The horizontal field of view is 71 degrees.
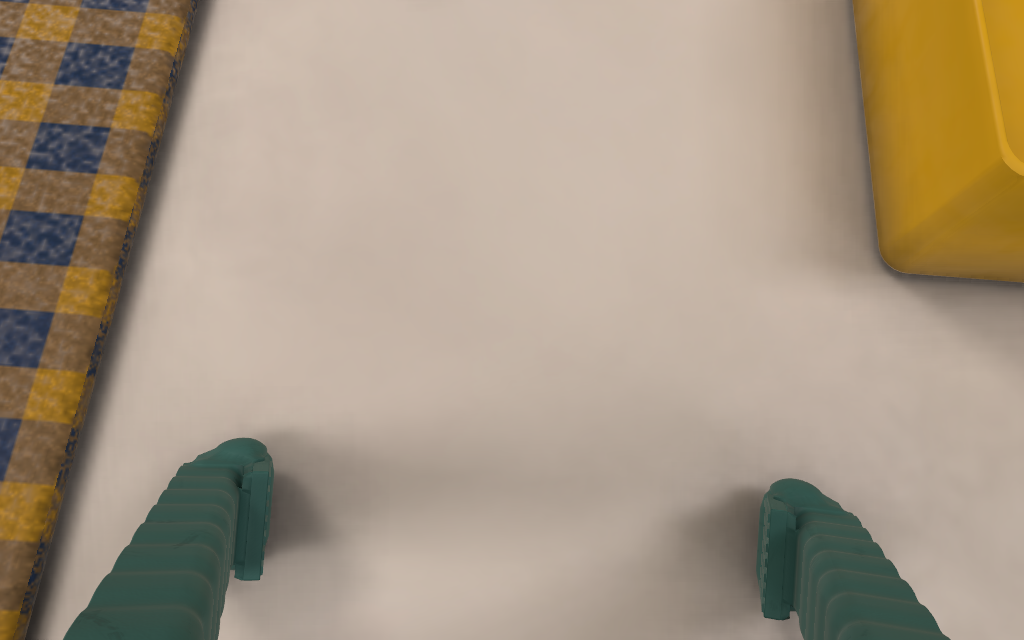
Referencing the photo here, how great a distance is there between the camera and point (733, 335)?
1.068 ft

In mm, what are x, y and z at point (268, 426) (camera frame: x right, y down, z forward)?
(-103, 45, 306)

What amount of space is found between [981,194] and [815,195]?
0.282 ft

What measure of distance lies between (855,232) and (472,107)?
0.640 feet

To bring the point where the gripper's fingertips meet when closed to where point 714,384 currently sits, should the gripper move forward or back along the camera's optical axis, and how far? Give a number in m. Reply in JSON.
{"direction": "forward", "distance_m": 0.025}

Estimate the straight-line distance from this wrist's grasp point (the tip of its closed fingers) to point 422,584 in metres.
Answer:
0.045

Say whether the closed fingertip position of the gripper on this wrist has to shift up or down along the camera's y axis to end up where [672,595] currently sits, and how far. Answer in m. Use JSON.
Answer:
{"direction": "down", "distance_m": 0.030}

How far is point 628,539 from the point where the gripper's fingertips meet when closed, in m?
0.047

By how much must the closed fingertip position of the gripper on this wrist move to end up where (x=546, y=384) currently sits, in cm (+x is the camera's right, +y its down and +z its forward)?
(1.4, -5.1, 2.3)

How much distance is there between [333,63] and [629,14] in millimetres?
157

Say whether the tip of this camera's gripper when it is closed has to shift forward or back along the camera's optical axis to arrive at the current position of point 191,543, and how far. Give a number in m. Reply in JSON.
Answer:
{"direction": "back", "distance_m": 0.117}

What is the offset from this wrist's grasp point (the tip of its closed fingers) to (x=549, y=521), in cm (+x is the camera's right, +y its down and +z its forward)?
(1.4, 0.3, 0.4)

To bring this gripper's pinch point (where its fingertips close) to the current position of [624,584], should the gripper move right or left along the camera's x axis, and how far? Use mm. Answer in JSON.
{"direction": "right", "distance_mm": 44}

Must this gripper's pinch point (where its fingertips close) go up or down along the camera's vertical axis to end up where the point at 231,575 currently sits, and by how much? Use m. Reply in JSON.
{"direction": "down", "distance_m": 0.021}

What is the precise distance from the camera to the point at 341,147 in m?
0.352

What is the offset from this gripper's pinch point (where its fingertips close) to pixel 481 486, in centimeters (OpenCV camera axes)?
(-1.4, -1.0, 0.8)

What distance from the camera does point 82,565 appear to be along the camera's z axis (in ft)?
0.936

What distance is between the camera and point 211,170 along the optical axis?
0.346 metres

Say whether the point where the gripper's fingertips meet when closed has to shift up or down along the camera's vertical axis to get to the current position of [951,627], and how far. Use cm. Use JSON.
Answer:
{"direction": "down", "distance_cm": 4.3}

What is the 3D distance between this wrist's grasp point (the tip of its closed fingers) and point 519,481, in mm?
15
